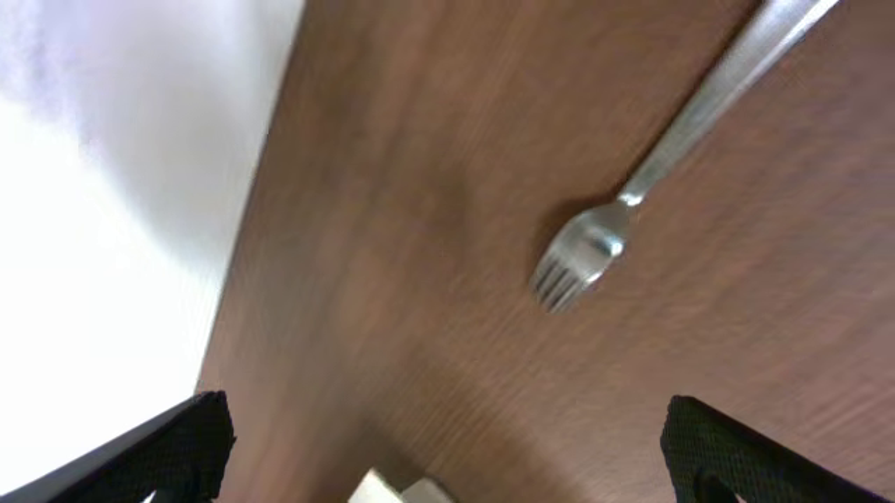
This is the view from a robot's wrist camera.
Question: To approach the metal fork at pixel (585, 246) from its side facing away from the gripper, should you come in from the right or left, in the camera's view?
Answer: right

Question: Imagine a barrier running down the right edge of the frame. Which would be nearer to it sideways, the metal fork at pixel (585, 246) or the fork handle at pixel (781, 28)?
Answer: the fork handle

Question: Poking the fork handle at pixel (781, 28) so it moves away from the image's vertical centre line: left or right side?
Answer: left

